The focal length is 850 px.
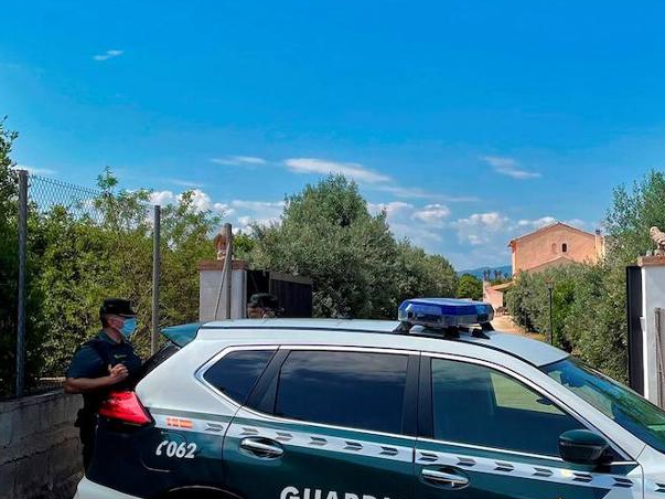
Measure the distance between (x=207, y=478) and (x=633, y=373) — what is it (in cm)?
713

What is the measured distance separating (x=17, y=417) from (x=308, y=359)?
235 cm

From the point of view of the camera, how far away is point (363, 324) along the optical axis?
17.1 feet

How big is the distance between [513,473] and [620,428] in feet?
1.93

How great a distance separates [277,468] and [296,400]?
390mm

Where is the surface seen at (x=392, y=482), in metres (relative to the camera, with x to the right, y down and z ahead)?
(0.30, 1.19, 4.30)

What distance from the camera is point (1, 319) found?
6.41m

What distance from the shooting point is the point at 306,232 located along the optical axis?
994 inches

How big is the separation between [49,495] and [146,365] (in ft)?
5.88

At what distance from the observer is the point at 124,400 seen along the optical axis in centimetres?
505

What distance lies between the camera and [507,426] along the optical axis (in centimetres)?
425

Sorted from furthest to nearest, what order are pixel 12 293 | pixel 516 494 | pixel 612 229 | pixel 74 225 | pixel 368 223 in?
pixel 368 223
pixel 612 229
pixel 74 225
pixel 12 293
pixel 516 494

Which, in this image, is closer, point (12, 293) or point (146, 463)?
point (146, 463)

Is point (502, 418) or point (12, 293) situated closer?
point (502, 418)

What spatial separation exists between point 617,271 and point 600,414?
430 inches

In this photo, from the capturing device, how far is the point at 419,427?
4392mm

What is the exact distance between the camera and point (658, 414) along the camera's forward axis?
4.75 m

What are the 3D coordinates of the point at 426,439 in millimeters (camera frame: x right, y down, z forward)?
(481, 983, 4340)

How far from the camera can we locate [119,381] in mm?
5762

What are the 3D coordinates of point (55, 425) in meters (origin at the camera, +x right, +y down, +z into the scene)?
(-1.98, 1.29, 6.52)

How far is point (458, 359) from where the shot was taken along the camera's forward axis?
4.53 metres

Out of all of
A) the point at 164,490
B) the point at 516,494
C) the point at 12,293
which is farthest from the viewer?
the point at 12,293

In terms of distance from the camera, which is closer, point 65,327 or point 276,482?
point 276,482
